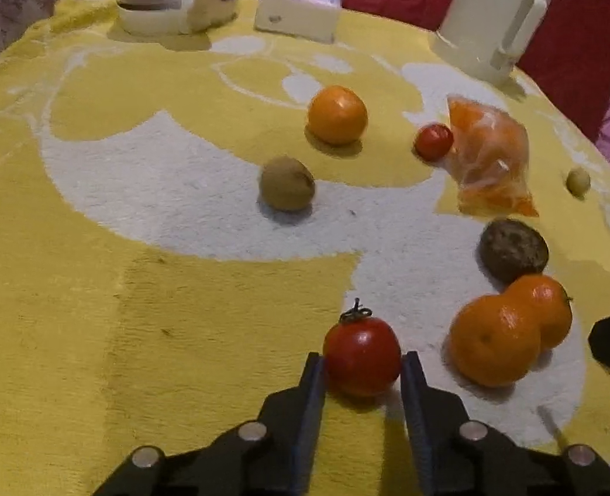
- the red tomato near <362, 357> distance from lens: 11.5 cm
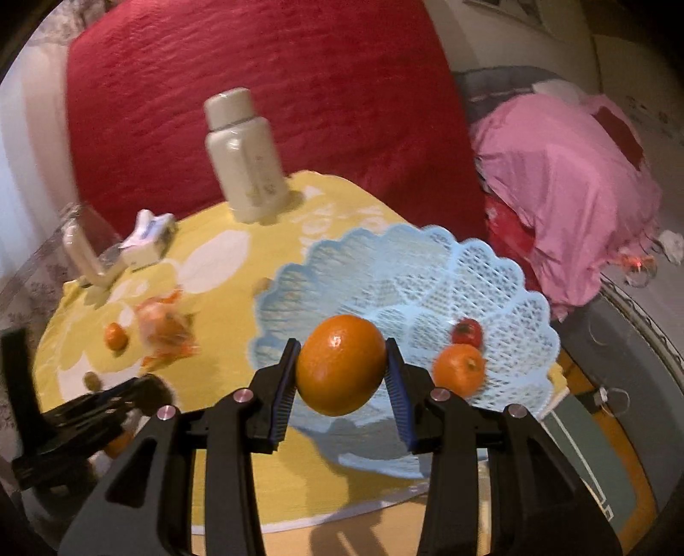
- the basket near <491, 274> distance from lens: 19.4 cm
